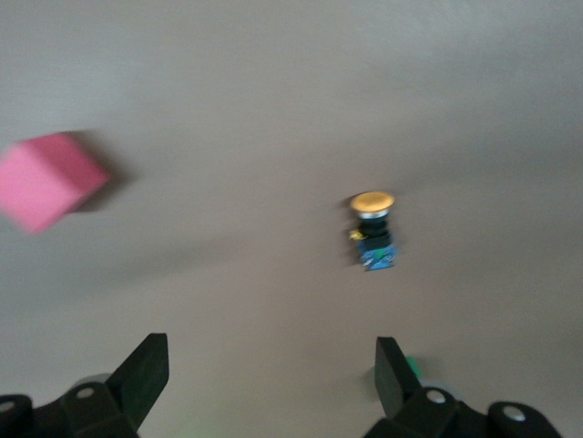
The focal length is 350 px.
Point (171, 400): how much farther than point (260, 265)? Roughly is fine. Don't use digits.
seven centimetres
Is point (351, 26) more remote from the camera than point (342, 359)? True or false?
false
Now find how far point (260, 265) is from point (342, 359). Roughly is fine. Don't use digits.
seventeen centimetres
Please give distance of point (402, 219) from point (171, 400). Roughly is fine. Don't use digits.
thirty-eight centimetres
